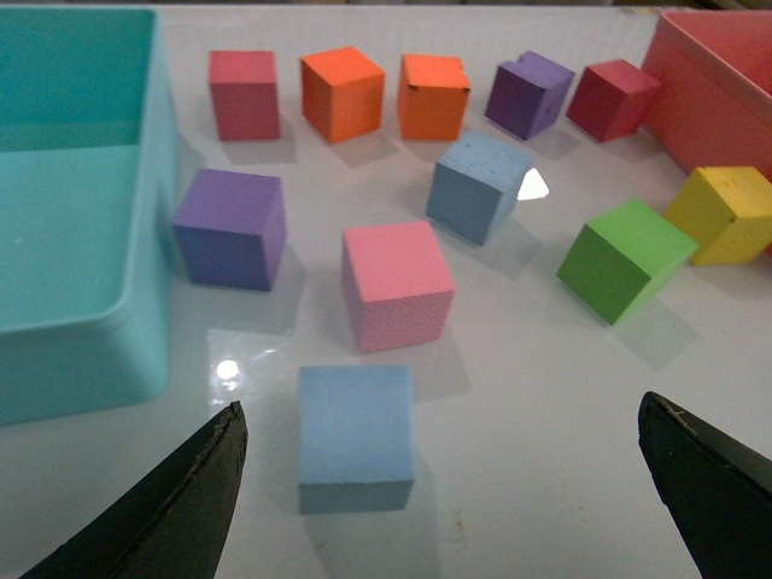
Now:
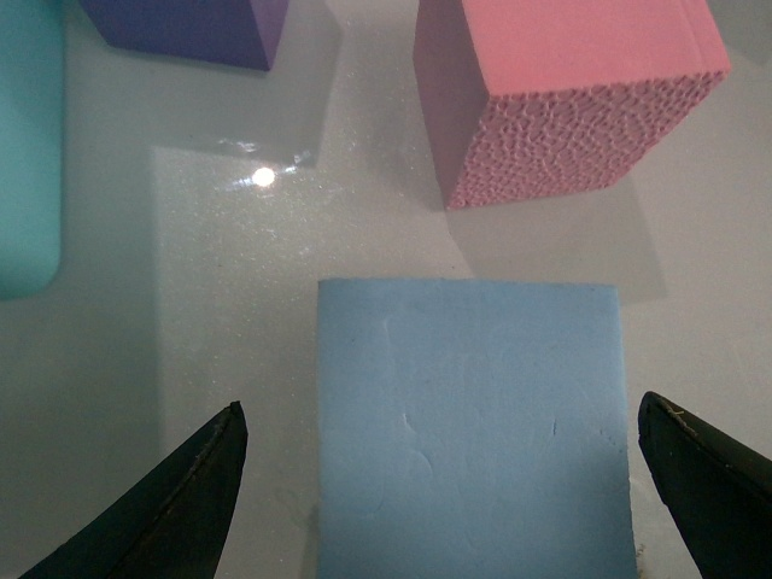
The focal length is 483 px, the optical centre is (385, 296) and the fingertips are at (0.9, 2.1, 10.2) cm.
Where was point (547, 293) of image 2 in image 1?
[382, 369]
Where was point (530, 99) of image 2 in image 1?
[379, 303]
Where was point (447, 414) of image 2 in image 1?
[346, 410]
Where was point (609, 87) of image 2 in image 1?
[409, 297]
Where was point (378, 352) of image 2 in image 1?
[321, 391]
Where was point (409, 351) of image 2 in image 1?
[333, 390]
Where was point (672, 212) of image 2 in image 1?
[474, 351]
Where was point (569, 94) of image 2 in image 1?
[395, 300]
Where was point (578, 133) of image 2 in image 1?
[406, 314]
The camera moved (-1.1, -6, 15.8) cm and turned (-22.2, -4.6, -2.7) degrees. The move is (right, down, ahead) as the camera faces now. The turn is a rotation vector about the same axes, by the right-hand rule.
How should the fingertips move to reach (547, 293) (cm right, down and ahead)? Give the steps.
In image 1: (382, 369)
Lens distortion: small
Corrected for the turn = (382, 369) rotated by (22.2, 4.6, 2.7) degrees = (423, 180)
Shift in x = 423 - 547 = -124 px
Pixels from centre = 423 - 385 = 38 px
Depth = (focal length * move right - pixels from centre * move ahead) / shift = (483 * (-1.1) - 38 * 15.8) / (-124) = (-531.3 - 600.4) / (-124) = -1131.7 / (-124) = 9.1 cm
Right of the camera = (x - centre x) * depth / focal length = (547 - 385) * 9.1 / 483 = 3.1 cm
Down from the camera = (y - centre y) * depth / focal length = (293 - 296) * 9.1 / 483 = -0.1 cm
From the fingertips = (right, down, depth) - fingertips = (3.1, -0.1, 9.1) - (0.9, 2.1, 10.2) = (2.2, -2.2, -1.1) cm
Would the fingertips close on that exact spot? no
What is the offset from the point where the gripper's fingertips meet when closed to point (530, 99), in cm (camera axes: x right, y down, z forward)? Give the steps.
In image 1: (379, 303)
Lens distortion: small
Corrected for the turn = (379, 303) rotated by (22.2, 4.6, 2.7) degrees = (424, 107)
Shift in x = 424 - 530 = -106 px
Pixels from centre = 424 - 385 = 39 px
Depth = (focal length * move right - pixels from centre * move ahead) / shift = (483 * (-1.1) - 39 * 15.8) / (-106) = (-531.3 - 616.2) / (-106) = -1147.5 / (-106) = 10.8 cm
Right of the camera = (x - centre x) * depth / focal length = (530 - 385) * 10.8 / 483 = 3.2 cm
Down from the camera = (y - centre y) * depth / focal length = (99 - 296) * 10.8 / 483 = -4.4 cm
From the fingertips = (right, down, depth) - fingertips = (3.2, -4.4, 10.8) - (0.9, 2.1, 10.2) = (2.3, -6.5, 0.6) cm
Would the fingertips close on that exact spot? no
